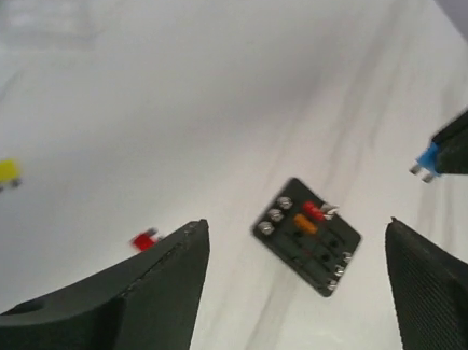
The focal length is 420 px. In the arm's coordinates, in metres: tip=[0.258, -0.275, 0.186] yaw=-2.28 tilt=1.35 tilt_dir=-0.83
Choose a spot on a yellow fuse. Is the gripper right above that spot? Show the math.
Yellow fuse: pixel (0, 173)
Going straight down, the gripper lands at: (162, 299)
Offset right in the image ≈ -0.114 m
Offset up in the image ≈ 0.071 m
Image right, in the arm's axes = (cos(yaw), sin(yaw)) = (cos(-2.28), sin(-2.28)) = (-0.651, -0.759)
Image up, in the arm's axes = (-sin(yaw), cos(yaw)) = (0.759, -0.651)
Move = offset right · image right + offset up · image up = -0.114 · (-0.651, -0.759) + 0.071 · (0.759, -0.651) = (0.128, 0.040) m
Target = tip + move = (0.258, -0.275) + (0.128, 0.040) = (0.386, -0.235) m
Distance to move = √(0.128² + 0.040²) = 0.134 m
Lined up (within 0.02 m)? 0.134 ≥ 0.02, so no
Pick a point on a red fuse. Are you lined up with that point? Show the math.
Red fuse: pixel (314, 213)
Going straight down, the gripper lands at: (162, 299)
Offset right in the image ≈ 0.109 m
Offset up in the image ≈ 0.075 m
Image right, in the arm's axes = (cos(yaw), sin(yaw)) = (cos(-2.28), sin(-2.28)) = (-0.651, -0.759)
Image up, in the arm's axes = (-sin(yaw), cos(yaw)) = (0.759, -0.651)
Move = offset right · image right + offset up · image up = 0.109 · (-0.651, -0.759) + 0.075 · (0.759, -0.651) = (-0.014, -0.132) m
Target = tip + move = (0.258, -0.275) + (-0.014, -0.132) = (0.244, -0.407) m
Distance to move = √((-0.014)² + (-0.132)²) = 0.133 m
Lined up (within 0.02 m)? 0.133 ≥ 0.02, so no
